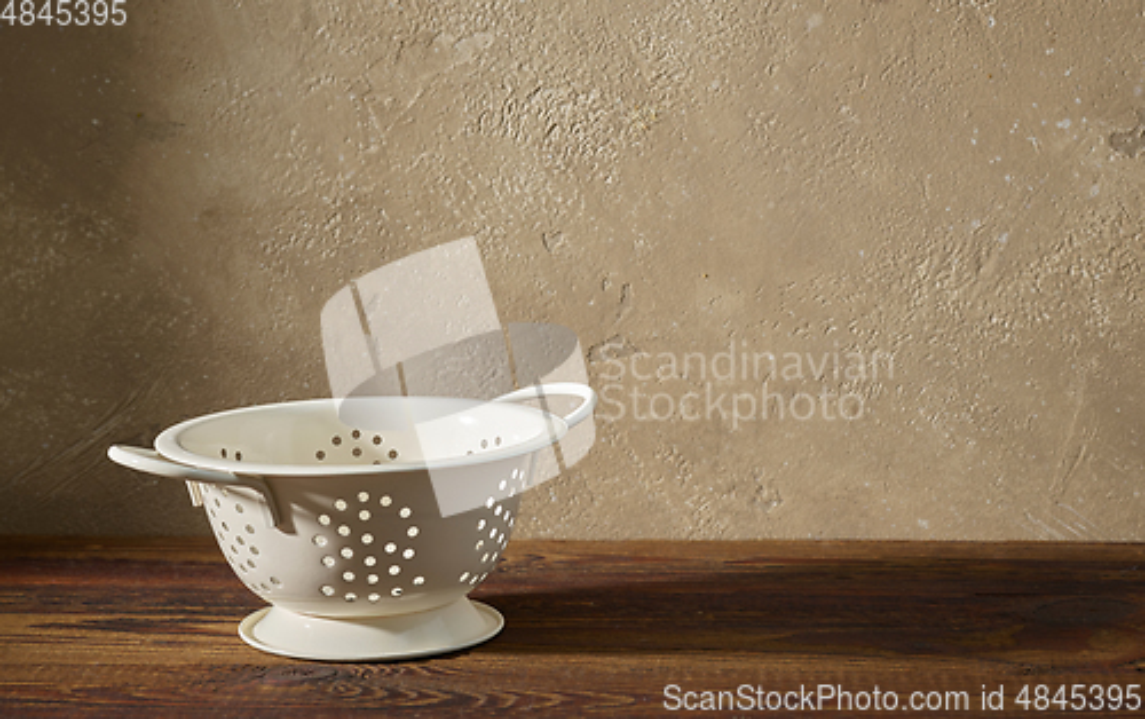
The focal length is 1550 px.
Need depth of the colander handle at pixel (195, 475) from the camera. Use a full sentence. Looking through the camera, the colander handle at pixel (195, 475) is about 856 millimeters away.
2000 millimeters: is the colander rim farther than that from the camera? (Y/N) N
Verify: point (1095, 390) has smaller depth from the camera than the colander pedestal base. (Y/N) N
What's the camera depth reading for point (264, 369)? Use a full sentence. From the look of it, point (264, 369) is 1212 millimeters from the camera.
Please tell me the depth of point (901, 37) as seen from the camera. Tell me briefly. Point (901, 37) is at a depth of 1167 millimeters.
